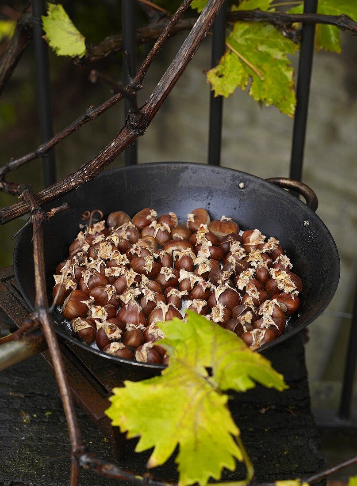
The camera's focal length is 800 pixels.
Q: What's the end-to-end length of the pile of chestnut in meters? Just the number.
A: 0.246
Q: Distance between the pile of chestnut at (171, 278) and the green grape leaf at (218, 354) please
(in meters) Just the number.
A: 0.201
